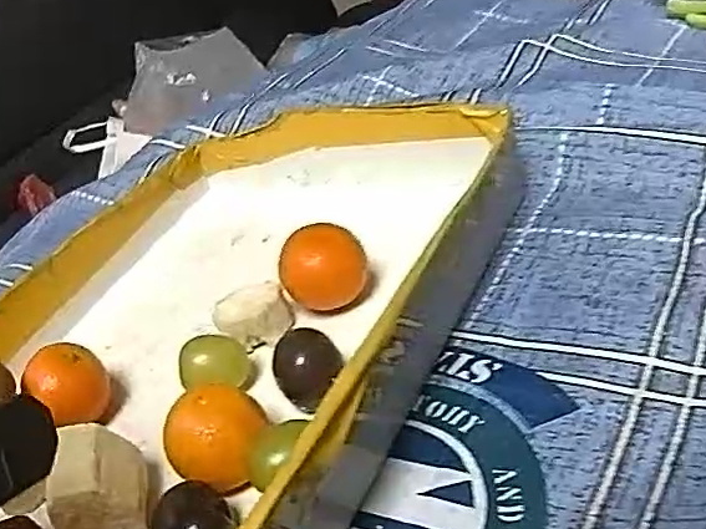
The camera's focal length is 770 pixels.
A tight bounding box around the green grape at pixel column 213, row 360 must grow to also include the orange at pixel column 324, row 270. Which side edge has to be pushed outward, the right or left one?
right
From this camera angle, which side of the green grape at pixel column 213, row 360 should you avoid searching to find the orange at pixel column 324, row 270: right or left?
left
